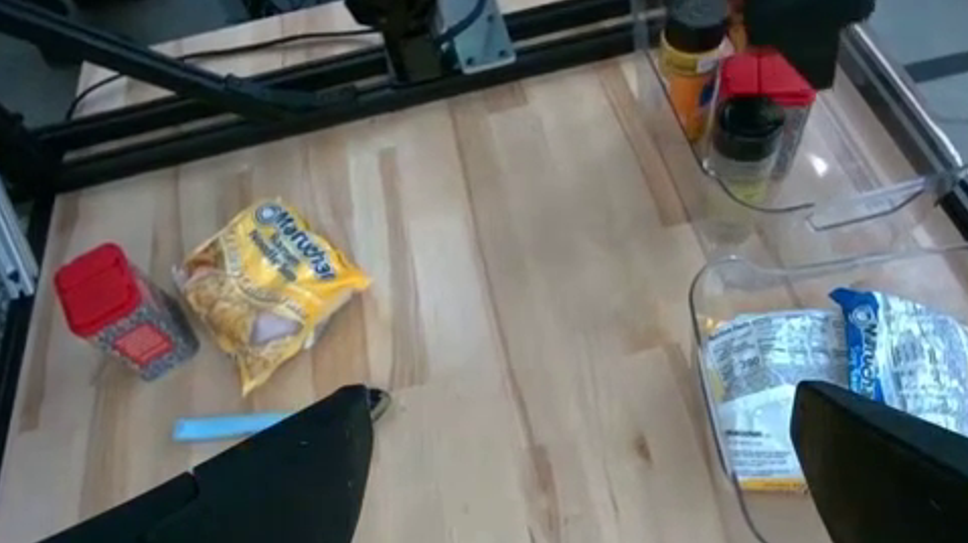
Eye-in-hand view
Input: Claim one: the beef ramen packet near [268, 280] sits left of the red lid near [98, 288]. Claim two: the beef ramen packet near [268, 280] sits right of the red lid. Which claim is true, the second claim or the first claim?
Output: the second claim
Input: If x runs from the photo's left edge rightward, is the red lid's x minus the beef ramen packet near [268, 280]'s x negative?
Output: yes
